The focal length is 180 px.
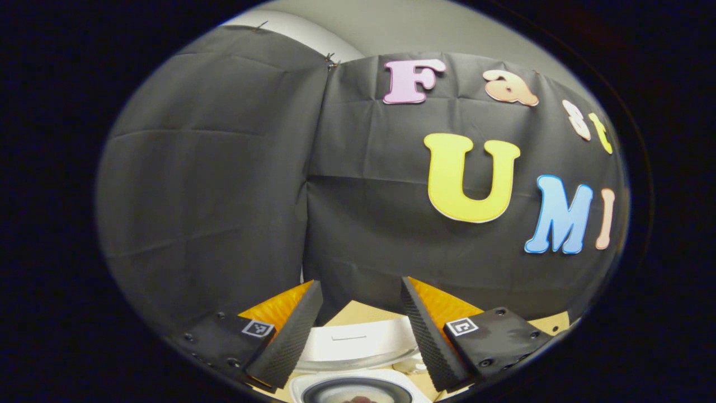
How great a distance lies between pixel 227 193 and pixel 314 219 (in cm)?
42.1

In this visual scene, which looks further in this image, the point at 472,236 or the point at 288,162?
the point at 288,162

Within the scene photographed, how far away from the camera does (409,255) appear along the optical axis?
66.5 cm

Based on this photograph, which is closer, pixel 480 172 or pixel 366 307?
pixel 480 172

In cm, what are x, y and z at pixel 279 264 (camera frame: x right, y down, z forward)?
(-36.6, 31.6, 72.4)

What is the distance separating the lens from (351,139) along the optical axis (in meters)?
0.756

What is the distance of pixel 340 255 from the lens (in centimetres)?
78.1

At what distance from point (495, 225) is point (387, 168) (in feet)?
1.613

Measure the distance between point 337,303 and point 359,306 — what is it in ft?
0.684

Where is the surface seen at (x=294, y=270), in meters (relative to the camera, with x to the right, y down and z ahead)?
(-0.323, 0.379, 0.799)

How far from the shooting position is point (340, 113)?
30.58 inches

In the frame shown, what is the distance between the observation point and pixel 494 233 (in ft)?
1.667

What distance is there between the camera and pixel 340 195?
0.779 m

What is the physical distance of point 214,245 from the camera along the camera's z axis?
1.562ft

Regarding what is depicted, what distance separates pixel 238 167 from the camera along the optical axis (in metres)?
0.533

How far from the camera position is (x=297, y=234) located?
0.800 metres

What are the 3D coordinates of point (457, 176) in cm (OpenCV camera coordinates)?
(36.0, -11.5, 57.3)

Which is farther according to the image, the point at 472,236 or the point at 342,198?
the point at 342,198

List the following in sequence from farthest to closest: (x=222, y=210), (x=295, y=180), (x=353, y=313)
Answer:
(x=295, y=180) → (x=353, y=313) → (x=222, y=210)

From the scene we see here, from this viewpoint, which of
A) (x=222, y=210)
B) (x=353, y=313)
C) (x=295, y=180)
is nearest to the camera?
(x=222, y=210)

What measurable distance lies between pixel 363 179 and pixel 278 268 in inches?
23.54

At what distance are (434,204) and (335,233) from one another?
445mm

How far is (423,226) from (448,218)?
102 millimetres
